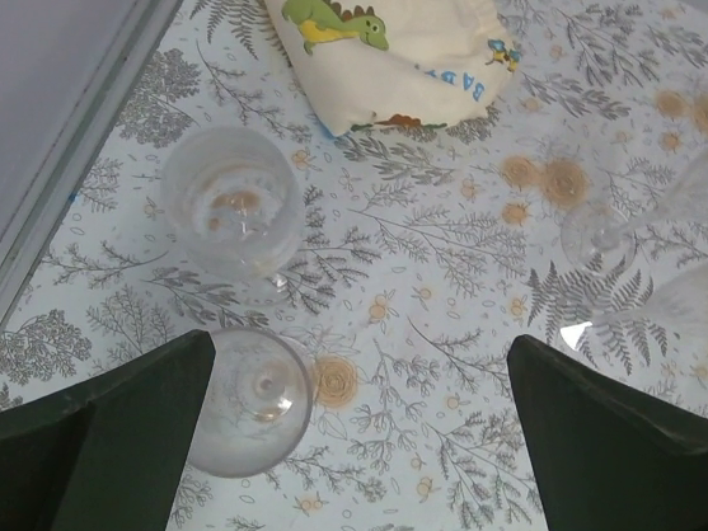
Estimate the camera's range to the spot at 345,0.
Options: 0.39 m | 0.26 m | 0.11 m | 0.17 m
0.39 m

What's the camera's distance to the spot at 74,98?
Options: 0.42 m | 0.27 m
0.42 m

how far away is the spot at 520,100 from the camera in this shot
Options: 0.67 m | 0.99 m | 0.45 m
0.45 m

